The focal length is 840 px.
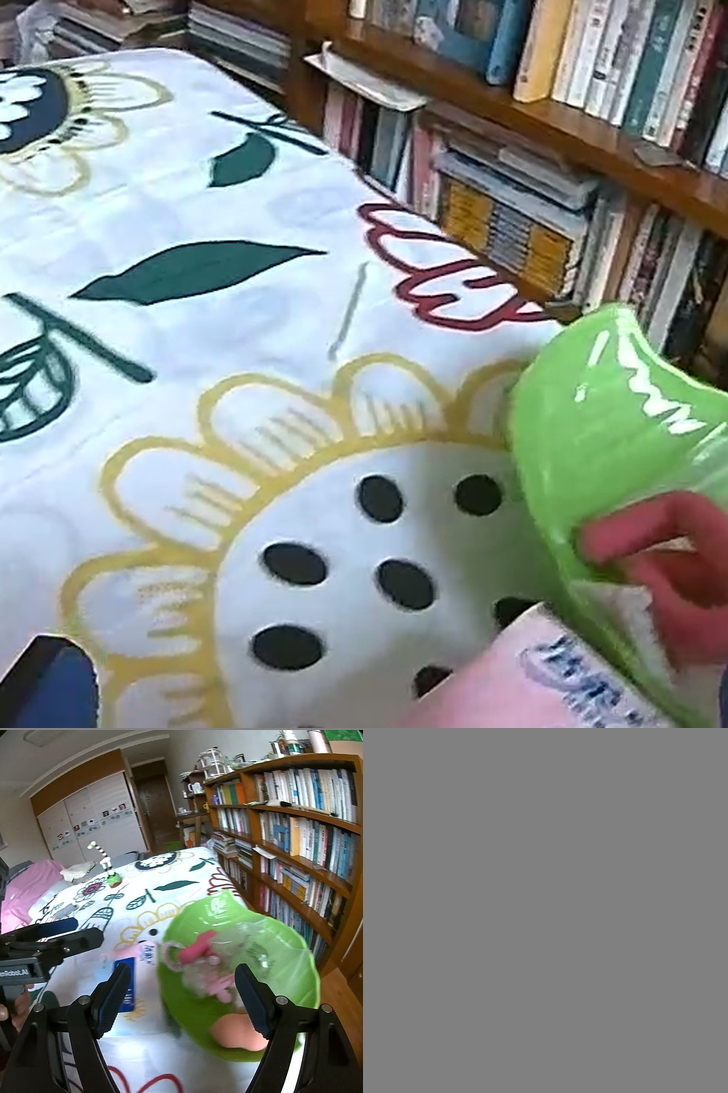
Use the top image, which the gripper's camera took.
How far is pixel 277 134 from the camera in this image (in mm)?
473

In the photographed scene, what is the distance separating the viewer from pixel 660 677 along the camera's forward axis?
0.18 metres

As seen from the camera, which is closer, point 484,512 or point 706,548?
point 706,548

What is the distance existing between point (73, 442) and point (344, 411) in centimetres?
9.7

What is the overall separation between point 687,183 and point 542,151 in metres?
0.21

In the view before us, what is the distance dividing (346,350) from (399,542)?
9.4 centimetres

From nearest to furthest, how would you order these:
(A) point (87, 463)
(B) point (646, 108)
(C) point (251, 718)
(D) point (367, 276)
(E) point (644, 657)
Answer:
(E) point (644, 657), (C) point (251, 718), (A) point (87, 463), (D) point (367, 276), (B) point (646, 108)

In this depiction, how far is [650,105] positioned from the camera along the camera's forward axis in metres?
0.88

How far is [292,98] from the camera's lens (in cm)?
122.1

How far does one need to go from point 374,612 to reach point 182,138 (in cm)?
30.9

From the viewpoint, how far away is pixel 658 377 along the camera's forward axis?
295 mm

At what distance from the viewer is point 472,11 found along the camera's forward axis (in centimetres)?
99.4

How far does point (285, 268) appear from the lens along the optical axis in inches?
14.53

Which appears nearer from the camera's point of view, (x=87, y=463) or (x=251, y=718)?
(x=251, y=718)

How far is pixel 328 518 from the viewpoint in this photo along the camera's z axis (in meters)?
0.27

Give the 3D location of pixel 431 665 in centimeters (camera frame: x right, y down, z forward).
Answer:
(1.9, 8.6, 22.9)

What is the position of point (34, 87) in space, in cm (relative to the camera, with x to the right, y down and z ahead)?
(-20.7, -17.4, 48.1)

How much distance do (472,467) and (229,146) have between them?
9.91 inches

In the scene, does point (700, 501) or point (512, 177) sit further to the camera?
point (512, 177)

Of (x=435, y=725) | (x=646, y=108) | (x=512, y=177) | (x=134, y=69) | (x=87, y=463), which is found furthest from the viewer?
(x=512, y=177)

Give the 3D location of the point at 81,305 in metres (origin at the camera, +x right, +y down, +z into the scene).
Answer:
(-0.114, -0.024, 0.327)

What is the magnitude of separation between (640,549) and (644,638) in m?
0.06

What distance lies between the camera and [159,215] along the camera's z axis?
390mm
